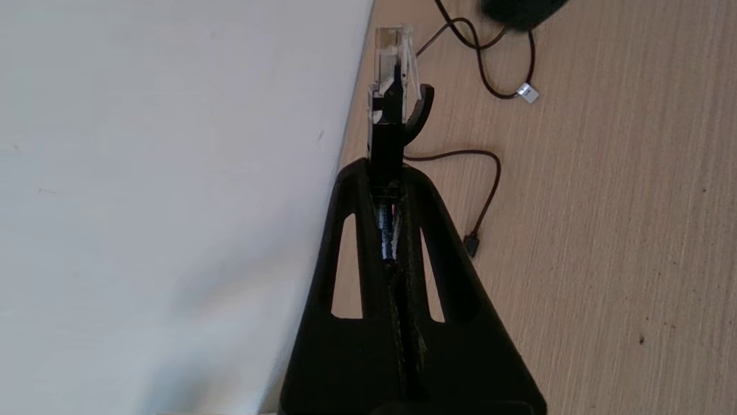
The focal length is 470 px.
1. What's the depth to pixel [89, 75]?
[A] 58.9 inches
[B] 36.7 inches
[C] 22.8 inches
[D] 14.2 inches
[D]
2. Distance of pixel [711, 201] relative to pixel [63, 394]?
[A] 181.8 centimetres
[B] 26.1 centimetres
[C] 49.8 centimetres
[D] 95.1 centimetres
[C]
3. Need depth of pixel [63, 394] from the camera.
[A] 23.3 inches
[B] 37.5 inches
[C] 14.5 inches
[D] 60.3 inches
[C]
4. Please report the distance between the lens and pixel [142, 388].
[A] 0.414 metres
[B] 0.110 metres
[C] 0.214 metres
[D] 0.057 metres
[A]
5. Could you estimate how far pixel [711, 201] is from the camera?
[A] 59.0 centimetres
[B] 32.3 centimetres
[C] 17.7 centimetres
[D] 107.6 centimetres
[B]
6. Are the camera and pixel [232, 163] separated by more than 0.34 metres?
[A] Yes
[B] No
[A]
